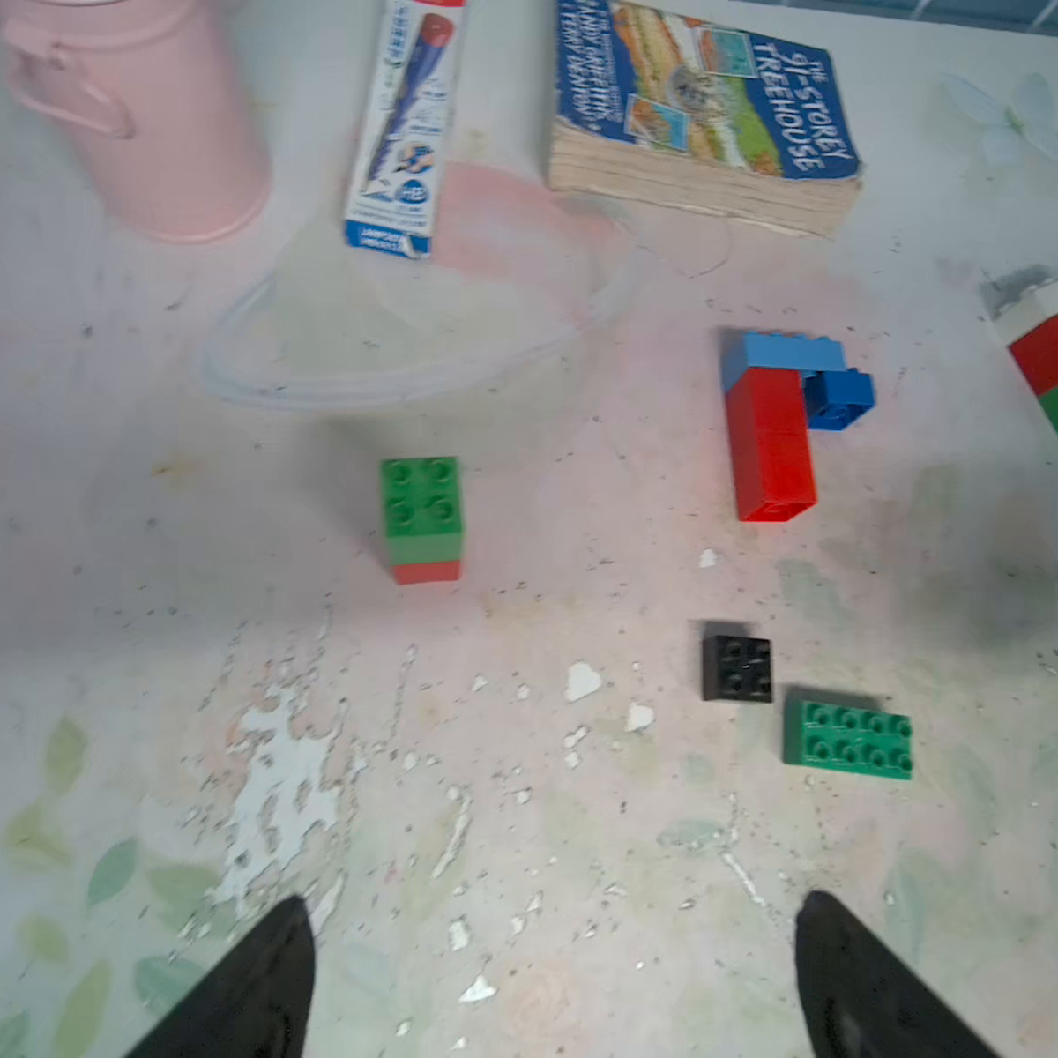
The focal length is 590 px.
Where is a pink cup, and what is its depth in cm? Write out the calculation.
Position in the image: (123, 68)
Opposite edges: (65, 132), (238, 74)
Apparent size = √((238 − 65)² + (132 − 74)²) = 182 px
Physical size ≈ 8.2 cm
Depth = focal length × physical size ÷ apparent size = 590 × 8.2 ÷ 182 = 26.6 cm
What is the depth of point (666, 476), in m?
0.35
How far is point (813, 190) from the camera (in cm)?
37.7
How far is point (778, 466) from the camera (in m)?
0.33
